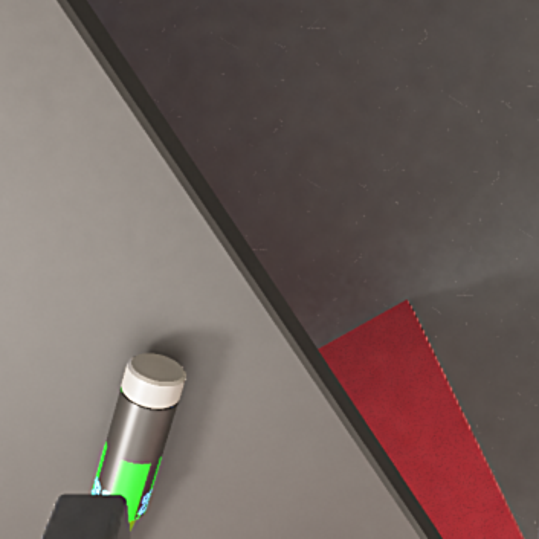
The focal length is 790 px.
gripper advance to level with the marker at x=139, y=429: 0.086 m.
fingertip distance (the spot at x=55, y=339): 0.134 m.
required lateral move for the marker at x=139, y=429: Left.
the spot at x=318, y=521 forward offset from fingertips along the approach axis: 0.107 m.
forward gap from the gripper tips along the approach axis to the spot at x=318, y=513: 0.107 m.
